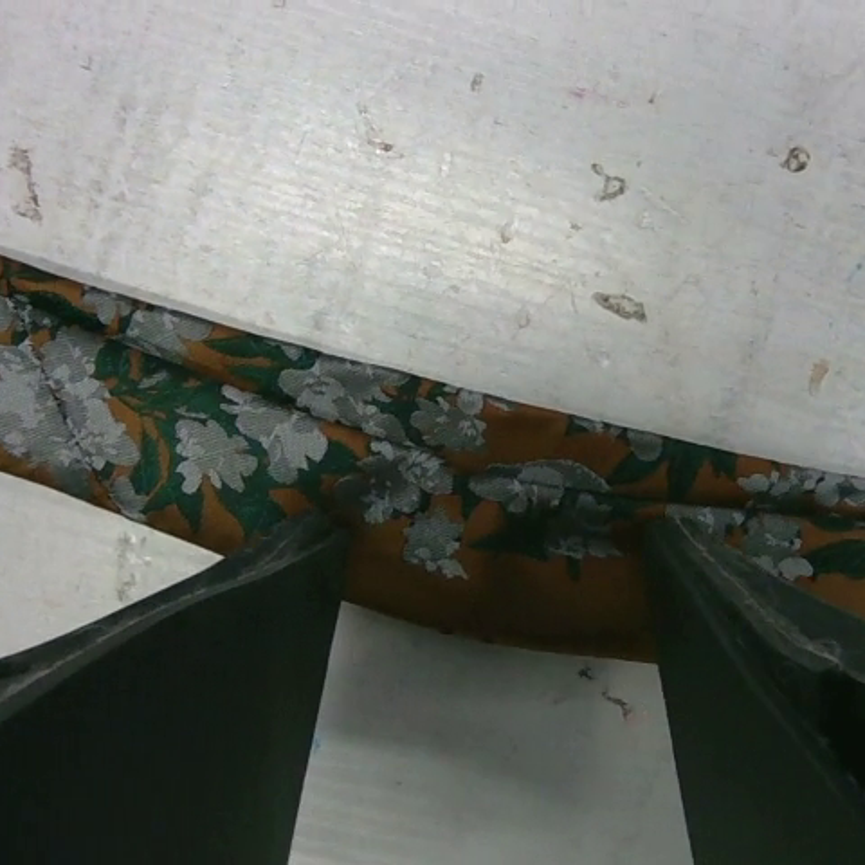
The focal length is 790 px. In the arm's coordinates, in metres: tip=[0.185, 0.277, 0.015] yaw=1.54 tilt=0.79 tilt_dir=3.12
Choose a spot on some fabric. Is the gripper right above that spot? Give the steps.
Fabric: pixel (190, 422)
Going straight down, the gripper lands at: (490, 522)
Gap right in the picture ≈ -0.059 m
Gap up in the picture ≈ 0.019 m
Picture right, in the arm's axes = (cos(yaw), sin(yaw)) = (cos(1.54), sin(1.54)) = (0.031, 1.000)
Picture up, in the arm's axes = (-sin(yaw), cos(yaw)) = (-1.000, 0.031)
Move = gap right · picture right + gap up · picture up = -0.059 · (0.031, 1.000) + 0.019 · (-1.000, 0.031) = (-0.021, -0.058) m
Target = tip + move = (0.185, 0.277) + (-0.021, -0.058) = (0.164, 0.219) m
Distance to move = √((-0.021)² + (-0.058)²) = 0.062 m
Lined up (within 0.02 m)? 0.062 ≥ 0.02, so no
